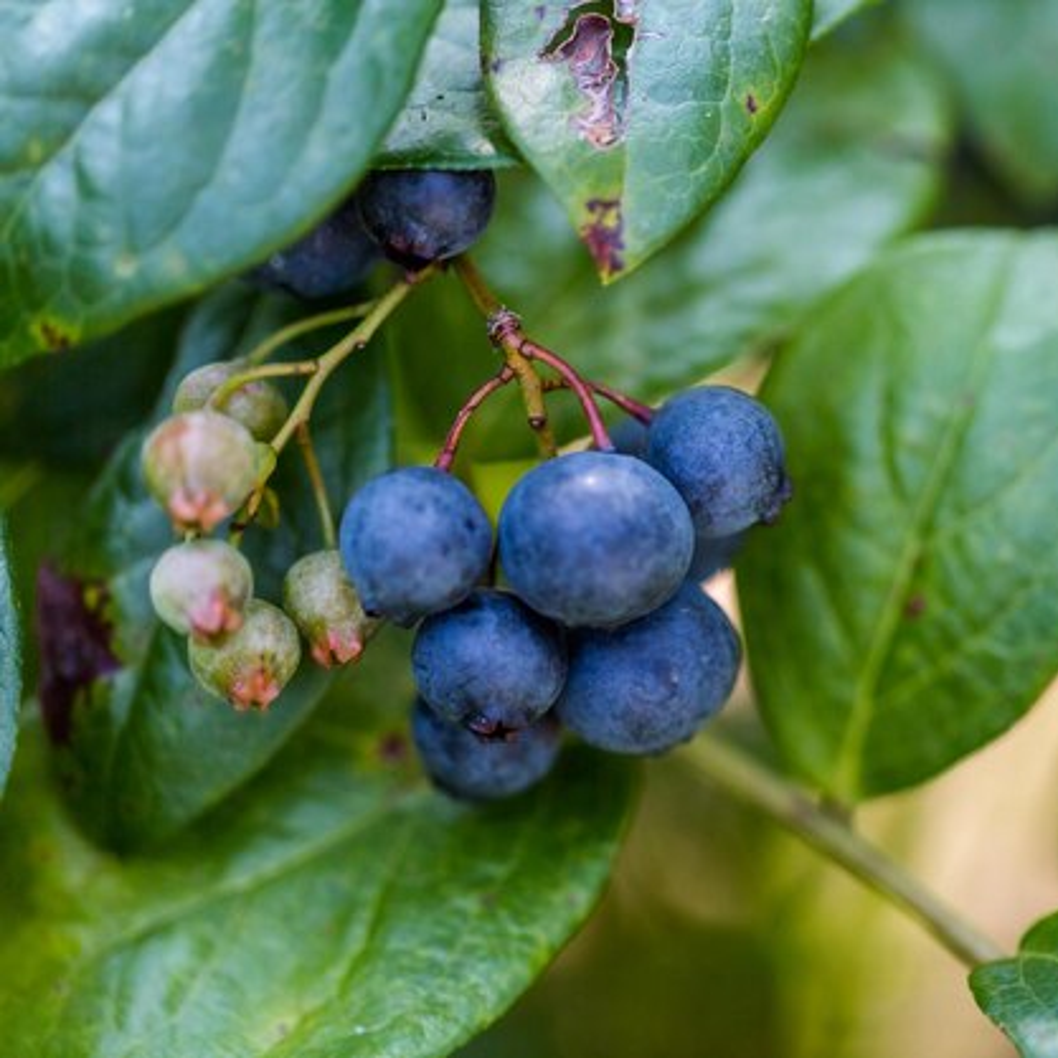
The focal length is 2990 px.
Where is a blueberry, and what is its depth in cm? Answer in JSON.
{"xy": [594, 539], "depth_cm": 20.0}
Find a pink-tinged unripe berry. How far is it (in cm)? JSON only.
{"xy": [201, 468], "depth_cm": 20.0}
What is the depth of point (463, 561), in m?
0.203
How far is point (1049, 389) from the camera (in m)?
0.245
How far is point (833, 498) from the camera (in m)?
0.249
